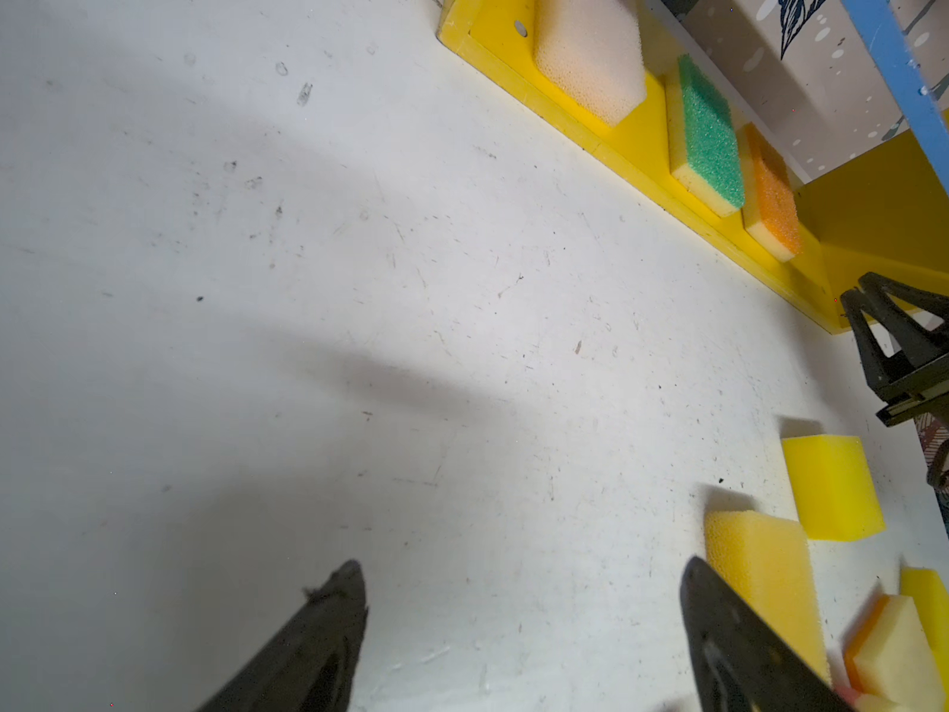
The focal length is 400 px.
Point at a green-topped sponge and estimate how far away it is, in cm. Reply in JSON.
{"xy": [699, 127], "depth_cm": 31.0}
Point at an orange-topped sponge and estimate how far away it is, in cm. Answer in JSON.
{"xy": [770, 221], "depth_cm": 35.2}
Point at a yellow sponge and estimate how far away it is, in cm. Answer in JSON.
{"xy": [834, 490], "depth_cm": 29.3}
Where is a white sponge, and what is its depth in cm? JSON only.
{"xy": [589, 45], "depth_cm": 22.8}
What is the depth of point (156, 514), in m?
0.103
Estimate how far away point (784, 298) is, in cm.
41.0
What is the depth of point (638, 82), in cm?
25.2
